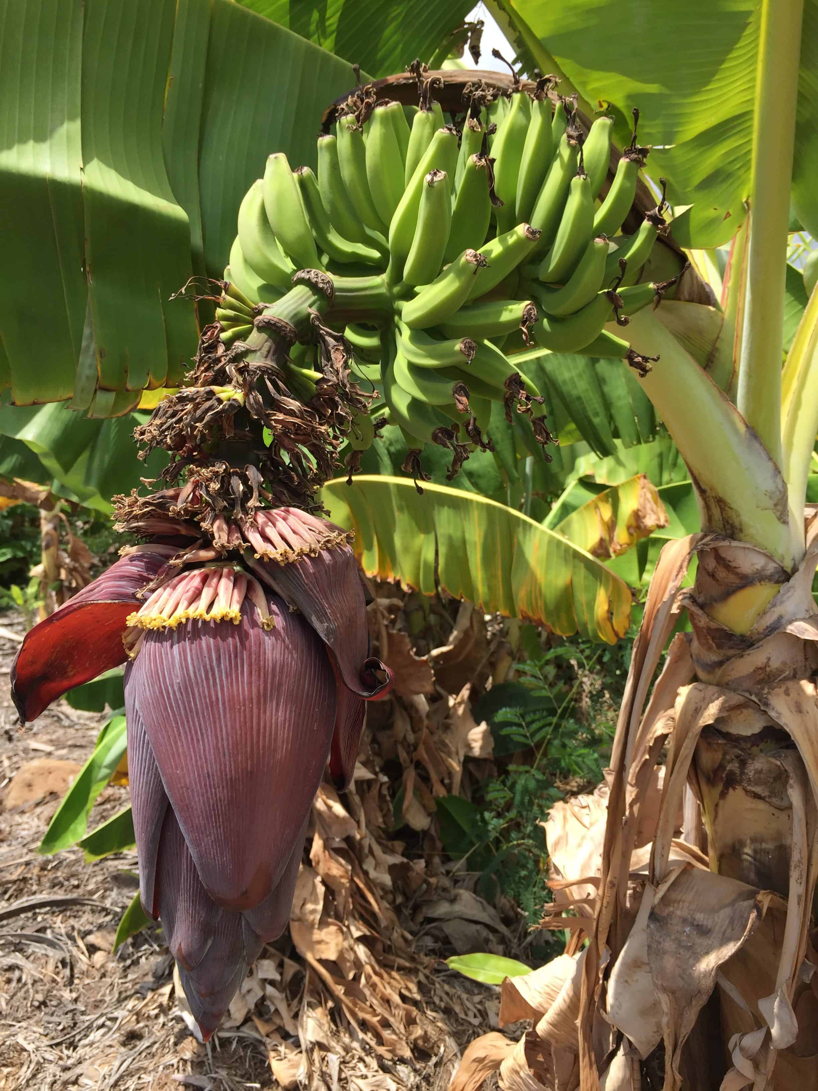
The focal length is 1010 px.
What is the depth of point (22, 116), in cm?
98.5
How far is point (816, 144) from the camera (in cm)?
111.4
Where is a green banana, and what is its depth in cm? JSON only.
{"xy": [412, 195], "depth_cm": 74.7}
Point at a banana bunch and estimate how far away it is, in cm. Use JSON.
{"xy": [448, 254], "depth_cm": 77.8}
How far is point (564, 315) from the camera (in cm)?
79.0
